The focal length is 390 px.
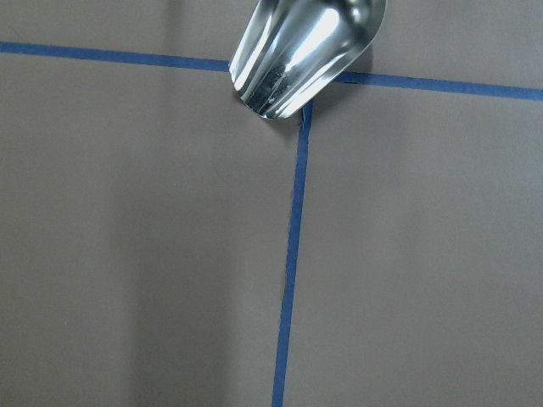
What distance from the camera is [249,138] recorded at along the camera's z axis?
357 mm

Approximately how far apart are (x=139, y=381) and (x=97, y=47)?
0.31 meters

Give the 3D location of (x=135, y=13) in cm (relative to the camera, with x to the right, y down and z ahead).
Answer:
(-12.5, -17.3, 35.8)

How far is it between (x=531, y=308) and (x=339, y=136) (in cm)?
23.2

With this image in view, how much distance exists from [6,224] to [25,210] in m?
0.02

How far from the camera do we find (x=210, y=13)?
0.36 metres

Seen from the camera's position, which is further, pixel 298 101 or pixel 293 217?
pixel 293 217

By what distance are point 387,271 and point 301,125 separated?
15.4cm

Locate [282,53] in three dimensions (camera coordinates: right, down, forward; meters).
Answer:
(0.009, -0.126, 0.333)

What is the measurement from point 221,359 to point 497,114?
335mm

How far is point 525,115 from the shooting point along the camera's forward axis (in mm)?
350

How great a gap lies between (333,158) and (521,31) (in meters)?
0.20

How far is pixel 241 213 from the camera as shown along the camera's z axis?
0.36 metres

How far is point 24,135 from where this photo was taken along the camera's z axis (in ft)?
1.19

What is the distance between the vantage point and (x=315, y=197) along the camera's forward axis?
1.169 feet

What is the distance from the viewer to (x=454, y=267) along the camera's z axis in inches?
13.95

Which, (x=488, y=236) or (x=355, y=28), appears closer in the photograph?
(x=355, y=28)

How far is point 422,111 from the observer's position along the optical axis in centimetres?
35.2

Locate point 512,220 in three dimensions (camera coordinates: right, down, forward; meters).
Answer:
(0.216, 0.016, 0.352)

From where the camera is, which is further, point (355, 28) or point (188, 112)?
point (188, 112)

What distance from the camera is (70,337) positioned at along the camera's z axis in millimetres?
364
